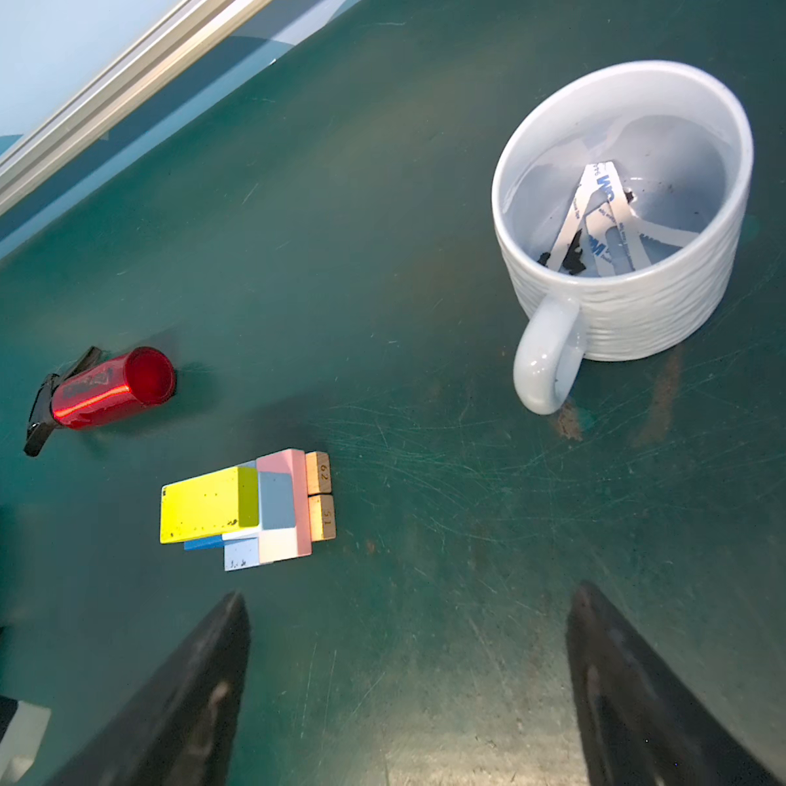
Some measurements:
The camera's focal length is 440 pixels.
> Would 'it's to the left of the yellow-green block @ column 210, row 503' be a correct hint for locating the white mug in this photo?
No.
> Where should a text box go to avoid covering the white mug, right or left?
Left.
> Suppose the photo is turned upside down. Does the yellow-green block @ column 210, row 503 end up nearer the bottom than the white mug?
No.
